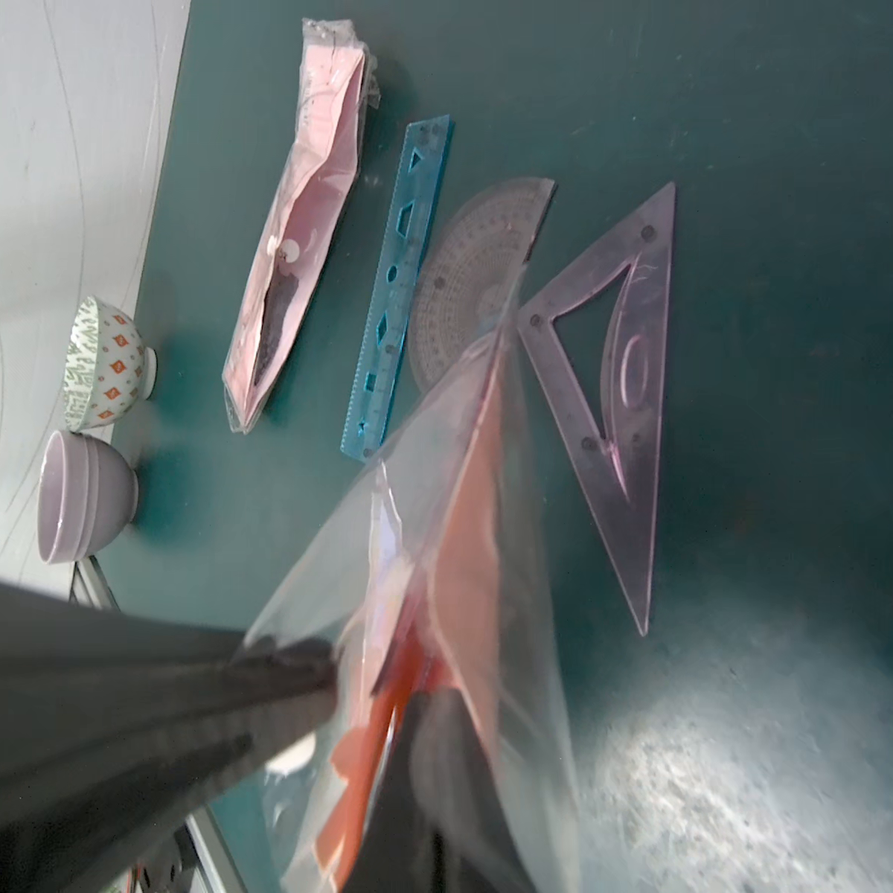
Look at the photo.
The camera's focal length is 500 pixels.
I need the width of the lilac bowl at pixel (85,495).
Answer:
3.8 inches
Depth estimate for the lilac bowl at pixel (85,495), please.
Answer:
17.6 inches
Between the lilac bowl at pixel (85,495) and the patterned bowl at pixel (105,363), how far is it?
Answer:
4.4 inches
